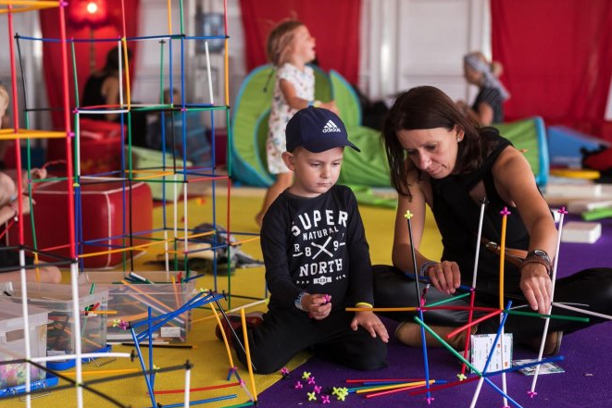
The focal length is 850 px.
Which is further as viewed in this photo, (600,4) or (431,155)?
(600,4)

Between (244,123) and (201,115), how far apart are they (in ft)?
5.44

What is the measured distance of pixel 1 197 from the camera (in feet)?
9.64

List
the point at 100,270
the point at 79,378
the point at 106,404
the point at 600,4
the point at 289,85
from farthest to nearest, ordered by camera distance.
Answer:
the point at 600,4 → the point at 289,85 → the point at 100,270 → the point at 106,404 → the point at 79,378

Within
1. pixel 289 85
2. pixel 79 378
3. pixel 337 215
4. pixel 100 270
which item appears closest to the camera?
pixel 79 378

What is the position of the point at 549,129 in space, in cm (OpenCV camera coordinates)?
(187, -57, 664)

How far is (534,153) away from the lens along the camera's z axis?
218 inches

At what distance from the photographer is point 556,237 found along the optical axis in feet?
6.77

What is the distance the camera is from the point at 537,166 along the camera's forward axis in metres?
5.50

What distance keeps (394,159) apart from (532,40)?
17.3 feet

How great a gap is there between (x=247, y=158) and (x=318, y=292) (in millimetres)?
3762

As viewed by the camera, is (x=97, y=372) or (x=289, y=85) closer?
(x=97, y=372)

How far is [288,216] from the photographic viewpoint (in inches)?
89.0

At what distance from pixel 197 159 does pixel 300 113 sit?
454 cm

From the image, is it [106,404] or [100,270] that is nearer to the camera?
[106,404]

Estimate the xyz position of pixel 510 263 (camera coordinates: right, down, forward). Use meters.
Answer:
(0.57, 0.17, 2.40)

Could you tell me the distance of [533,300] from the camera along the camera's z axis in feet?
5.90

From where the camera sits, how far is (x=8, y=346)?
1980 millimetres

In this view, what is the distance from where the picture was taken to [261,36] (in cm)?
767

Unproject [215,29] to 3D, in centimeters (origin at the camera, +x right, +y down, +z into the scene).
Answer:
(-84, -163, 795)

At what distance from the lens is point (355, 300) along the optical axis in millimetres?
2265

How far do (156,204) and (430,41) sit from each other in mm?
3338

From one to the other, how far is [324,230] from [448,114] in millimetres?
442
